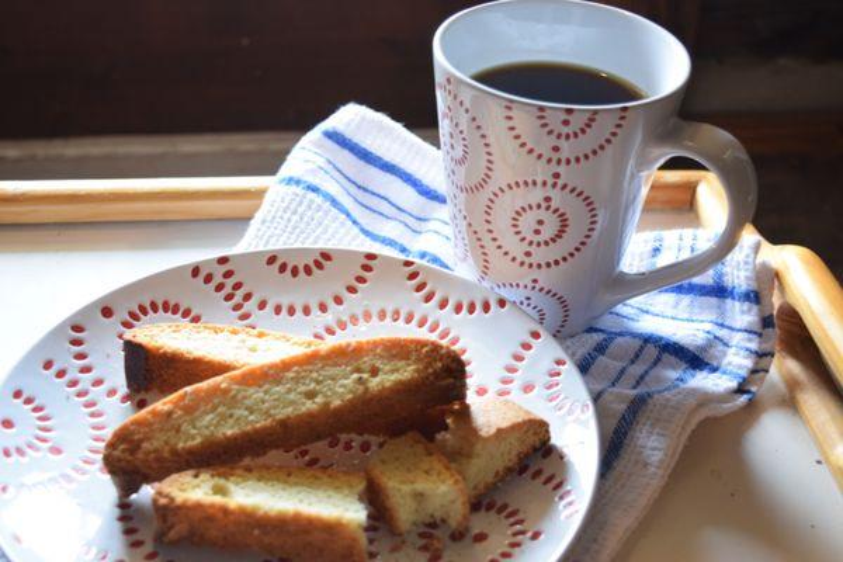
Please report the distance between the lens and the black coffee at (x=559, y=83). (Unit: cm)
56.3 cm
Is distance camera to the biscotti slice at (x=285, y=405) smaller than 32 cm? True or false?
false
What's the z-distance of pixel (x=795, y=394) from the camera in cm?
56.0 cm
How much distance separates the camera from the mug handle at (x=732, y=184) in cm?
53.2 cm
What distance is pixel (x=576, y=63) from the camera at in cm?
57.4 cm
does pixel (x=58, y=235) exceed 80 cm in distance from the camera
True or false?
false
